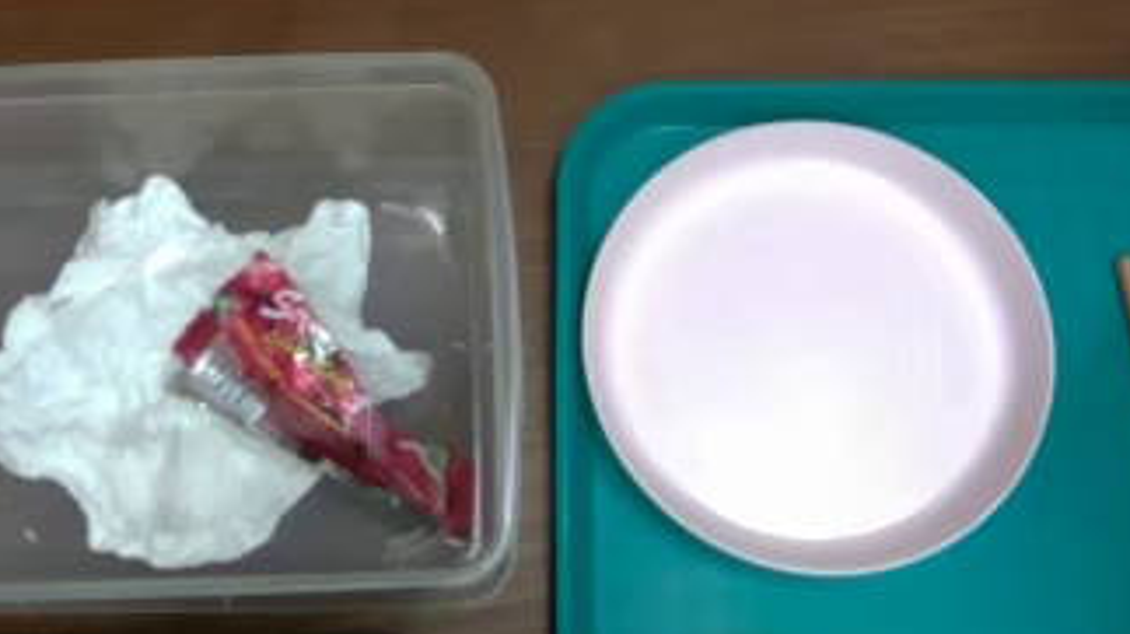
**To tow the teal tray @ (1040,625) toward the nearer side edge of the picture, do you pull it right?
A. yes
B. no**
A

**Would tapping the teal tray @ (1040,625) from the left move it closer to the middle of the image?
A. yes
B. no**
B

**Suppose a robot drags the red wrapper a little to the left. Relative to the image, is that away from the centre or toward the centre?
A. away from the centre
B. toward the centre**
A

